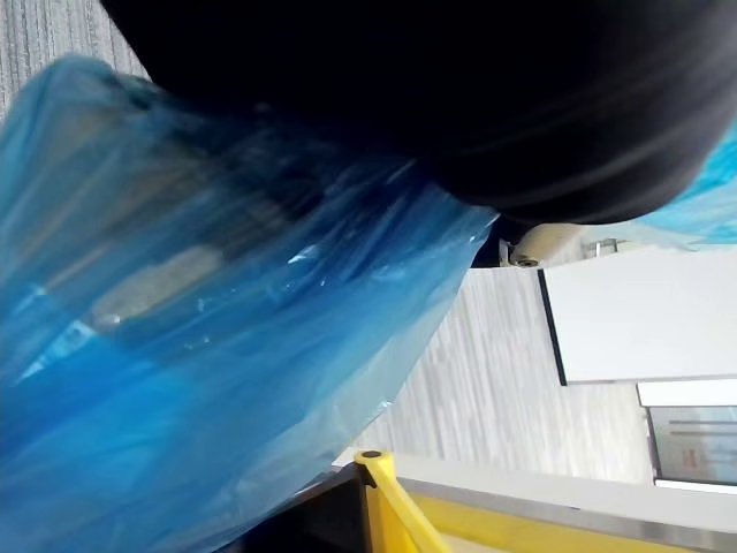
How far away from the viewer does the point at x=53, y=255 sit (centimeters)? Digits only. 6.2
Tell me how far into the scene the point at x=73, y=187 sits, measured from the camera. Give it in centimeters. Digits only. 6.3
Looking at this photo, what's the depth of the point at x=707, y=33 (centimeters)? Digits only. 4.1
